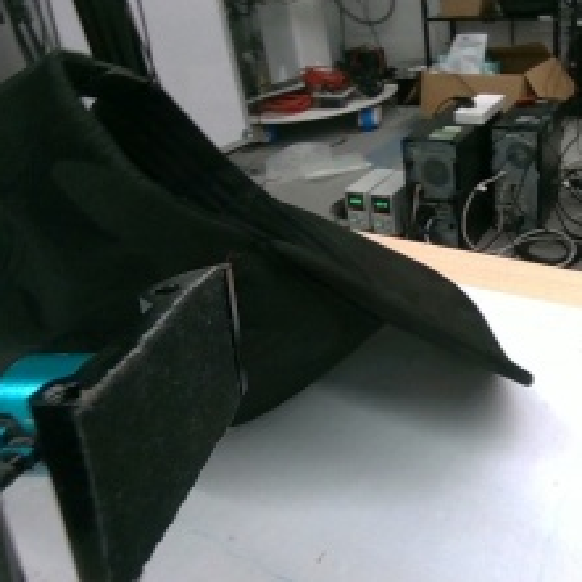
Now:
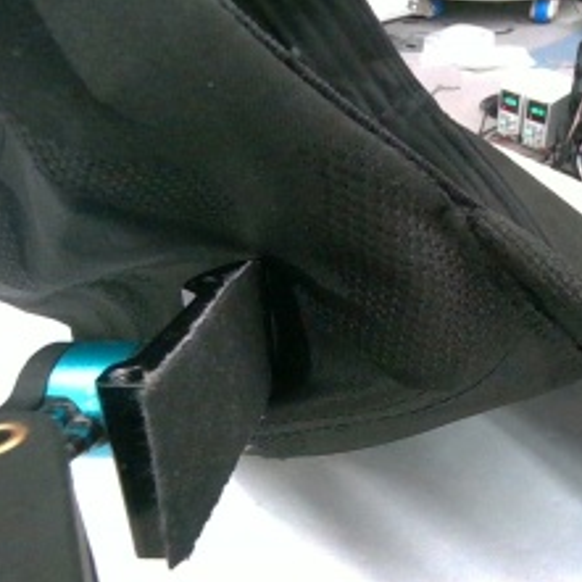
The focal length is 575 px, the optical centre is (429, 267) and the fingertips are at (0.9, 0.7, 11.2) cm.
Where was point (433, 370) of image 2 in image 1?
[272, 317]
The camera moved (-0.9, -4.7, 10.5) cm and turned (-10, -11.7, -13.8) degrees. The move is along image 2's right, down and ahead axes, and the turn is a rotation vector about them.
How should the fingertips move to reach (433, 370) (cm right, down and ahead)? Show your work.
Match in image 1: (272, 317)
Lens distortion: small
With the camera's turn undone = (272, 317) rotated by (10, 11.7, 13.8) degrees = (397, 193)
Parallax in y = 193 − 370 = -177 px
Pixels from centre = 193 − 267 = -74 px
Depth = (focal length × move down − pixels from centre × move ahead) / parallax = (575 × (-4.7) − (-74) × 10.5) / (-177) = (-2702.5 − (-777)) / (-177) = -1925.5 / (-177) = 10.9 cm
Right of the camera = (x − centre x) × depth / focal length = (433 − 429) × 10.9 / 575 = 0.1 cm
Down from the camera = (y − centre y) × depth / focal length = (370 − 267) × 10.9 / 575 = 2.0 cm
Offset = (right, down, depth) − fingertips = (0.1, 2.0, 10.9) − (0.9, 0.7, 11.2) = (-0.8, 1.3, -0.3) cm
Between the fingers? maybe
